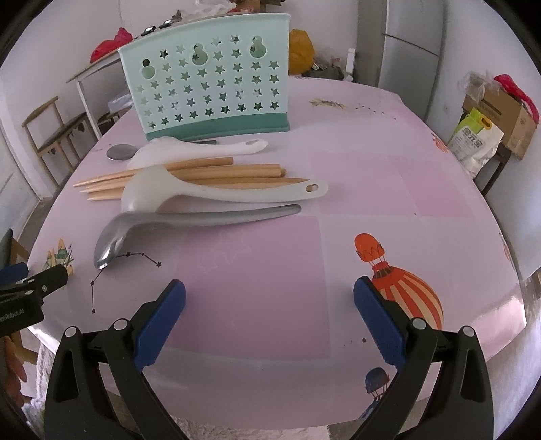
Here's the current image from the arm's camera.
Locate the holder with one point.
[210, 91]
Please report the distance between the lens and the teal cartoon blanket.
No teal cartoon blanket visible.
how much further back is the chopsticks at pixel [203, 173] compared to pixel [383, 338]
103 mm.
